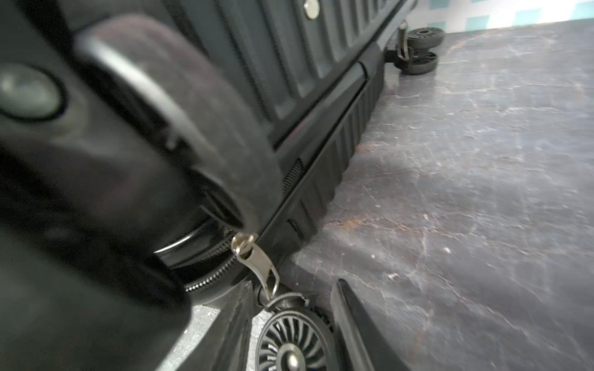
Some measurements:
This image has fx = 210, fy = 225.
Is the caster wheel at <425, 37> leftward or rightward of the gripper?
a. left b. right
b

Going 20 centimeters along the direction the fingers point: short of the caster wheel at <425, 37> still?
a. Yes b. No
a

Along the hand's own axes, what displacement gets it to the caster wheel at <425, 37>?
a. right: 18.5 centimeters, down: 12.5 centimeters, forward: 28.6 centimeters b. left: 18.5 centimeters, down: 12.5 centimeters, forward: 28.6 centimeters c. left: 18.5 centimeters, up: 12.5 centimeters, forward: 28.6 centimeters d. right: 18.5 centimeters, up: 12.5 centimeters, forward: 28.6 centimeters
d

